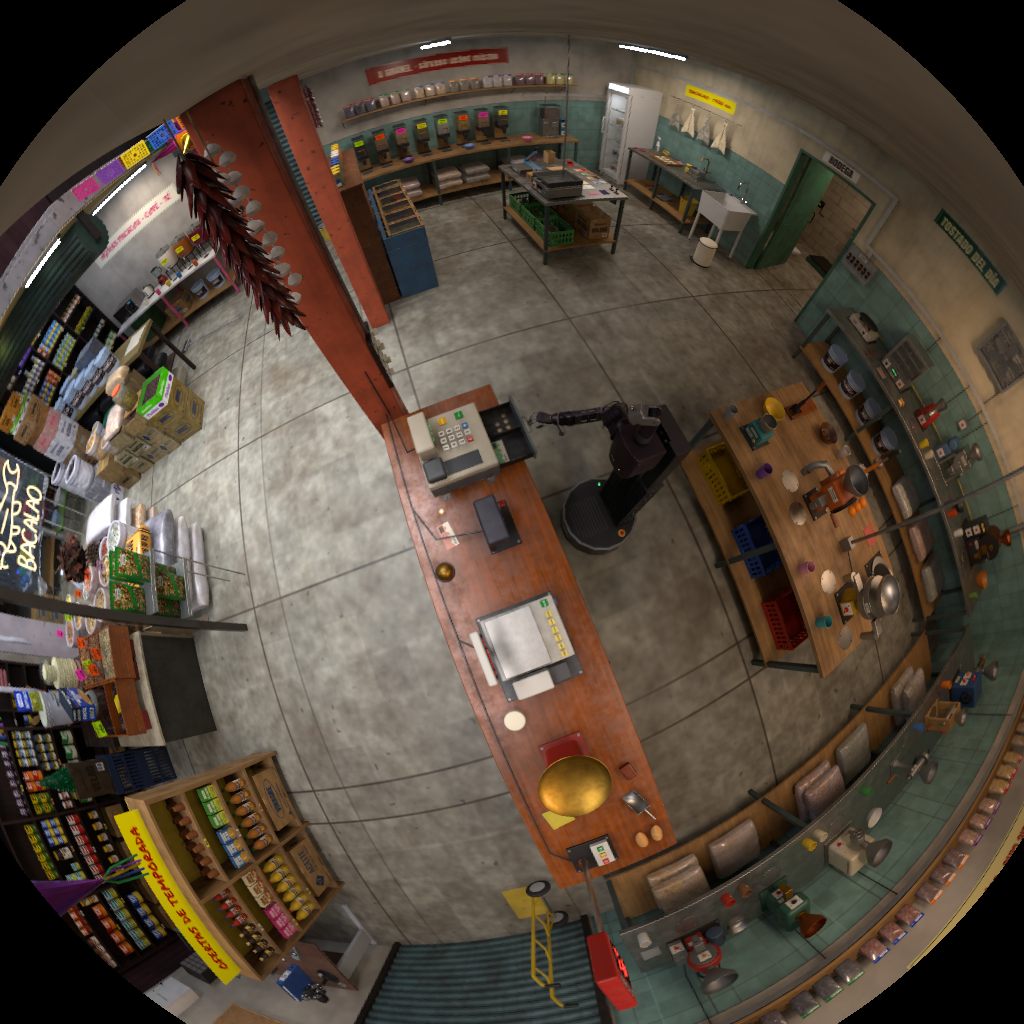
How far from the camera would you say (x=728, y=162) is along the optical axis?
2.652 m

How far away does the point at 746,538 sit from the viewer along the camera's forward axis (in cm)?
234.2

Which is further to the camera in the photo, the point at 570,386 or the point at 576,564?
the point at 570,386

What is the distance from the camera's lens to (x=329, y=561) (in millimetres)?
2640

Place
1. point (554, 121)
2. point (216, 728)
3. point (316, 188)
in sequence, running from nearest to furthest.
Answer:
point (316, 188) → point (216, 728) → point (554, 121)

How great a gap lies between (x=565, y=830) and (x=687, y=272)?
543.5cm

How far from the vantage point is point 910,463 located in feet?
7.639

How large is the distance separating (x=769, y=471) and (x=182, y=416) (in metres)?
5.314

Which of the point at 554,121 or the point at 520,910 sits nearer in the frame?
the point at 520,910

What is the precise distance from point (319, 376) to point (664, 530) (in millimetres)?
3512

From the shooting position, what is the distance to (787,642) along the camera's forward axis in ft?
6.419

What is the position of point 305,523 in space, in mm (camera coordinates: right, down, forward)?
(-1736, 97, 2739)

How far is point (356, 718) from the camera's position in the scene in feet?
7.491

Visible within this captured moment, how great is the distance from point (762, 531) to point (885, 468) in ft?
7.357

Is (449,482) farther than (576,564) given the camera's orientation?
No

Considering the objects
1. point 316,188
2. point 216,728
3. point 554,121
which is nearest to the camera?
point 316,188

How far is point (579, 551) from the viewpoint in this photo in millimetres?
2603

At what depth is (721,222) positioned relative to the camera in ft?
10.009

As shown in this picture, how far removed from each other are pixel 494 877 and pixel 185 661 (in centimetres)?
326.5

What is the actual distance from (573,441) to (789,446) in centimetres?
164.4

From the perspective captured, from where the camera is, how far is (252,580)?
8.556 ft

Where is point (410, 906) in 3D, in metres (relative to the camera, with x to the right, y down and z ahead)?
(-0.874, 3.397, 1.725)

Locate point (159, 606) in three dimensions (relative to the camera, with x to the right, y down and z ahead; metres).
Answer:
(-2.414, 0.647, 1.612)
